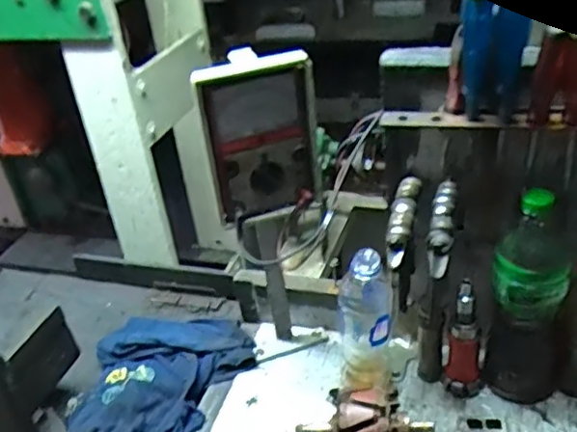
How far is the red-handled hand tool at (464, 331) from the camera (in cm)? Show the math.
Opposite edges: (462, 280), (464, 398)
True size across the line of sight ≈ 14.0 cm
Apparent size = √((464 − 462)² + (398 − 280)²) = 118 px
Focal length ≈ 620 px
Depth = focal length × true size / apparent size = 620 × 14.0 / 118 = 73.6 cm
